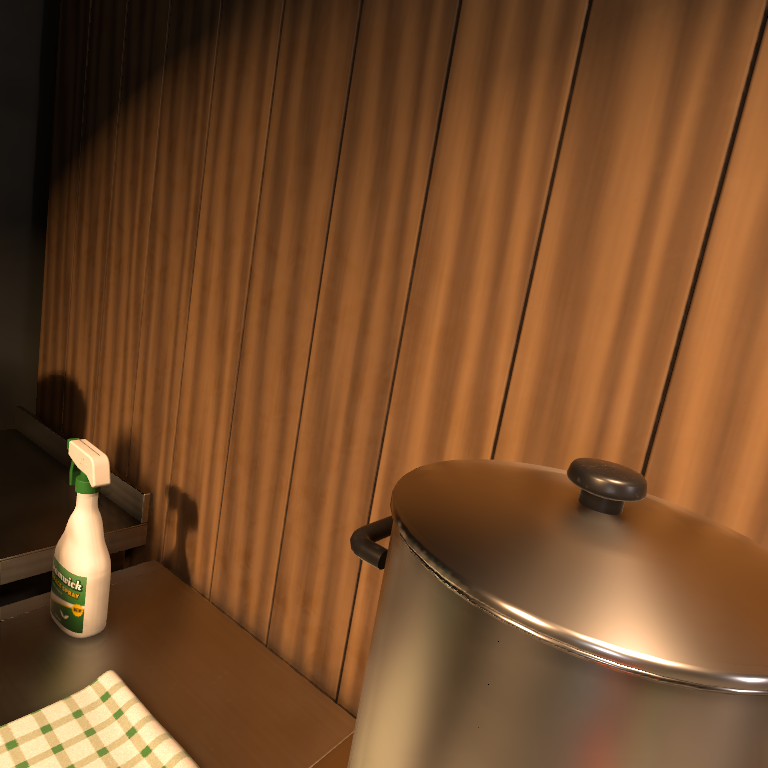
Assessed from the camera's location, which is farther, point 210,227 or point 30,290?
point 30,290

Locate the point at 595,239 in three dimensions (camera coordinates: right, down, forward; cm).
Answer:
(20.4, -13.9, 53.1)

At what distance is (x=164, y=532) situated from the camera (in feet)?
3.349

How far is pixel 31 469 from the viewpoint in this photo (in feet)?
3.871

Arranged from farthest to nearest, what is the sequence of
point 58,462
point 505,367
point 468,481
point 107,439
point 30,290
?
1. point 30,290
2. point 58,462
3. point 107,439
4. point 505,367
5. point 468,481

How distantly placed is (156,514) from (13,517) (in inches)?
9.36

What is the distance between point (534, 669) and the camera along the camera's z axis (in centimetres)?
22.2

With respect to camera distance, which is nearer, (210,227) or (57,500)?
(210,227)

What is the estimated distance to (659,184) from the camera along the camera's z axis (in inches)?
19.49

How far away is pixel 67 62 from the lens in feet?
3.880

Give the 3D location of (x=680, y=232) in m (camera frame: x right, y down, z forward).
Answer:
(0.262, -0.134, 0.486)

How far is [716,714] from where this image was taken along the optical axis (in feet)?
0.684

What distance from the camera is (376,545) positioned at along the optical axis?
0.369m

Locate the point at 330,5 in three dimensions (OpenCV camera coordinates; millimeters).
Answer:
(-70, -498, 724)

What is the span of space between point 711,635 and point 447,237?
49.4cm

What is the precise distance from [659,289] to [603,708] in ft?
1.284

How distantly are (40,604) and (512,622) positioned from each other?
0.878m

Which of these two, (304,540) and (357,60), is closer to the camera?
(357,60)

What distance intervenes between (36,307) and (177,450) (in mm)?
755

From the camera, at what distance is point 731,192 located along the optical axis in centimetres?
46.2

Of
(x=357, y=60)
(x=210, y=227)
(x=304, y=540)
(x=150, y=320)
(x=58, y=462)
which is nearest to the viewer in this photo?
(x=357, y=60)

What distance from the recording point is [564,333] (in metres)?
0.552

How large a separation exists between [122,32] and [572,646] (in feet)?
4.148
